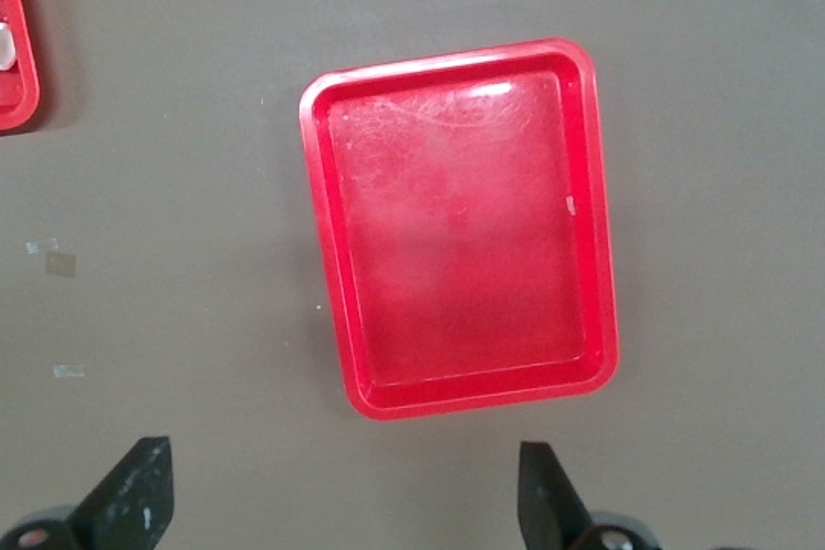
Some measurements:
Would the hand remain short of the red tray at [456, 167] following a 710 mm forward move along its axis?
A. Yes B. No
B
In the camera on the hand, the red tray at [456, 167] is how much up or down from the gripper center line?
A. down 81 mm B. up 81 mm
B
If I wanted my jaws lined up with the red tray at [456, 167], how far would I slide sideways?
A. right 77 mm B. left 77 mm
A
